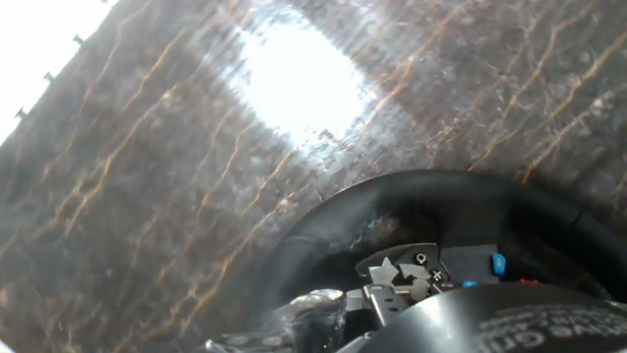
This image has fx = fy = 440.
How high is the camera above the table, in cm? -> 41.3 cm.
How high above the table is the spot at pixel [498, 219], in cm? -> 9.8 cm.
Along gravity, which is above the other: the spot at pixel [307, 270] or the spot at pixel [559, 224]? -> The spot at pixel [307, 270].
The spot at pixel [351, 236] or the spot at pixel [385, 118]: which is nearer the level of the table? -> The spot at pixel [385, 118].
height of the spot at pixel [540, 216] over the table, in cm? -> 9.9 cm.
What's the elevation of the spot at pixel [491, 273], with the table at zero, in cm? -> 11.9 cm.
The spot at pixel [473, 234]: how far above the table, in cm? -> 10.6 cm.
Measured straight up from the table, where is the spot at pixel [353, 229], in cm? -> 11.1 cm.
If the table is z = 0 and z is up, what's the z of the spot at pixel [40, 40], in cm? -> 0.0 cm.
